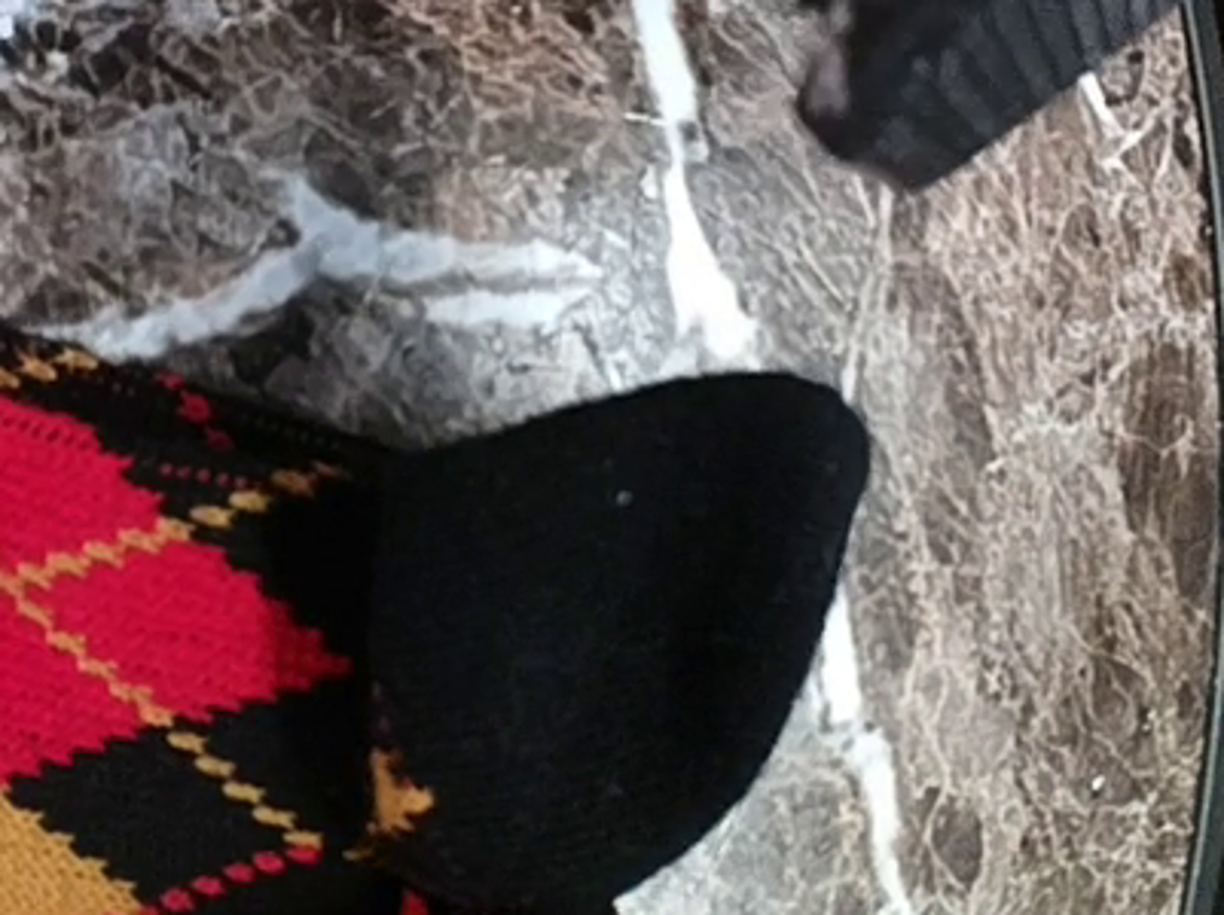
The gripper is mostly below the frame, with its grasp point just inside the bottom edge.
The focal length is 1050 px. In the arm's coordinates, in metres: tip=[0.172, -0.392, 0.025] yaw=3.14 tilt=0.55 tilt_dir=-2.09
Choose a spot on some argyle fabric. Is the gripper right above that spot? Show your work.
Argyle fabric: pixel (19, 736)
Going straight down, the gripper lands at: (482, 858)
Error right in the image ≈ -0.045 m
Error up in the image ≈ 0.020 m
Image right, in the arm's axes = (cos(yaw), sin(yaw)) = (cos(3.14), sin(3.14)) = (-1.000, 0.002)
Image up, in the arm's axes = (-sin(yaw), cos(yaw)) = (-0.002, -1.000)
Move = error right * image right + error up * image up = -0.045 * (-1.000, 0.002) + 0.020 * (-0.002, -1.000) = (0.045, -0.020) m
New position = tip + move = (0.172, -0.392) + (0.045, -0.020) = (0.217, -0.412) m
Length of the move = sqrt(0.045^2 + (-0.020)^2) = 0.049 m
Lined up (within 0.02 m)? 0.049 >= 0.02, so no
